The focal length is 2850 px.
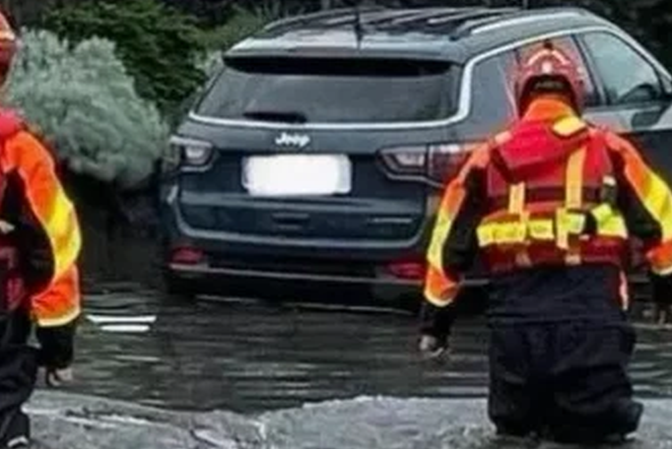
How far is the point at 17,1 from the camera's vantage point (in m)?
20.1

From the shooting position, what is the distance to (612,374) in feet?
27.1

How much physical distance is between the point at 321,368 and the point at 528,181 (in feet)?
9.71

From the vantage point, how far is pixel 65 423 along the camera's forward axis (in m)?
8.63

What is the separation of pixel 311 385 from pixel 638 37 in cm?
1330

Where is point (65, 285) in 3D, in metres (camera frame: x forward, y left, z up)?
(7.74, 0.74, -0.17)

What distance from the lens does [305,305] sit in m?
12.8

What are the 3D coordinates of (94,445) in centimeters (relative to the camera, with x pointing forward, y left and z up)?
(829, 71, -65)

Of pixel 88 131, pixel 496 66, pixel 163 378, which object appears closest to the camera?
pixel 163 378

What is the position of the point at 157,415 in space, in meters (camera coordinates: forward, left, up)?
(9.01, 0.57, -0.60)

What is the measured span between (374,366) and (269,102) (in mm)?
2023

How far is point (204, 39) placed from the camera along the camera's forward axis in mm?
18857

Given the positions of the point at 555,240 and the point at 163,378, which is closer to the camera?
the point at 555,240

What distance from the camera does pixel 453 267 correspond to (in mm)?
8324

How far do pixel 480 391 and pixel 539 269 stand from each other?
7.71 ft

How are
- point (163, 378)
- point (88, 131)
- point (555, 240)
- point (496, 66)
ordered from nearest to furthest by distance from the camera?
point (555, 240) → point (163, 378) → point (496, 66) → point (88, 131)

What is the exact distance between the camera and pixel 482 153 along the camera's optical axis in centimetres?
817

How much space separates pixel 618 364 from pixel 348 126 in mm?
4209

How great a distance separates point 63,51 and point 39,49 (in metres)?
0.14

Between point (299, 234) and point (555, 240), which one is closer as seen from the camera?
point (555, 240)

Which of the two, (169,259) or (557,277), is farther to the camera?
(169,259)

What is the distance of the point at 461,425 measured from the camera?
28.9ft

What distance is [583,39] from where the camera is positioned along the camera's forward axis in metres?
13.9
